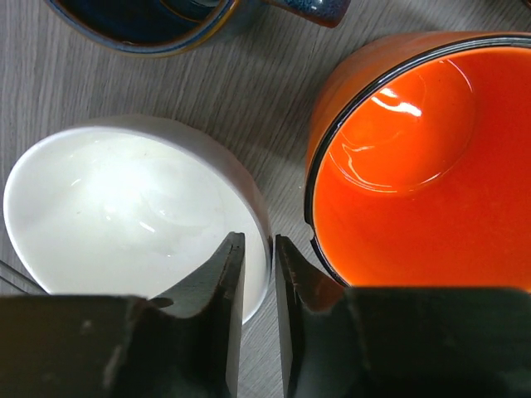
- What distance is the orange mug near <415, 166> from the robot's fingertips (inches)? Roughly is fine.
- 3 in
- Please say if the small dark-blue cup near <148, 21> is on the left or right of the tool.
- left
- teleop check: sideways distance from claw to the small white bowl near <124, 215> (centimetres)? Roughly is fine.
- 8 cm left
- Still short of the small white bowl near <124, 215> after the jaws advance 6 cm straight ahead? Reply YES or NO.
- NO
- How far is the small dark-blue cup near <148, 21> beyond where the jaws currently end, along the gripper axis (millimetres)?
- 37 mm
